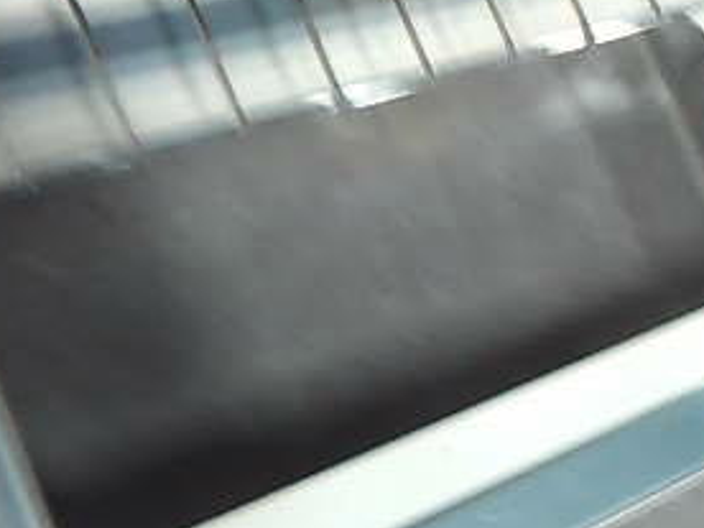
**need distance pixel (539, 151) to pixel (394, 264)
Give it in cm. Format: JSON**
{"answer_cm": 6.5}

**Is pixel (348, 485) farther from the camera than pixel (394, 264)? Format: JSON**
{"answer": false}

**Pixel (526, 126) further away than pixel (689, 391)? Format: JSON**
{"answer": true}

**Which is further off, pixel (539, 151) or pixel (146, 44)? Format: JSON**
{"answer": "pixel (539, 151)"}

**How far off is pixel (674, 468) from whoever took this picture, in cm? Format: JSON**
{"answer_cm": 29.5}

